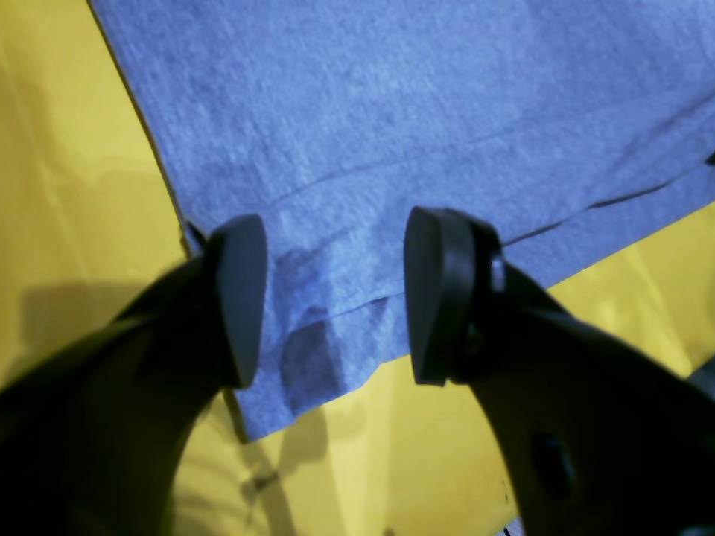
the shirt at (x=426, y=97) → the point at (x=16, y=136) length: 22.4 centimetres
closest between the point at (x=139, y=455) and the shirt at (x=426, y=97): the point at (x=139, y=455)
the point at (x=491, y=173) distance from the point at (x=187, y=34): 19.7 centimetres
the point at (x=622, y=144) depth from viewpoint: 32.5 centimetres
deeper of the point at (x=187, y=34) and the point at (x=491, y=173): the point at (x=491, y=173)
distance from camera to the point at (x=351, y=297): 21.0 centimetres
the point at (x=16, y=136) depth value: 17.9 centimetres
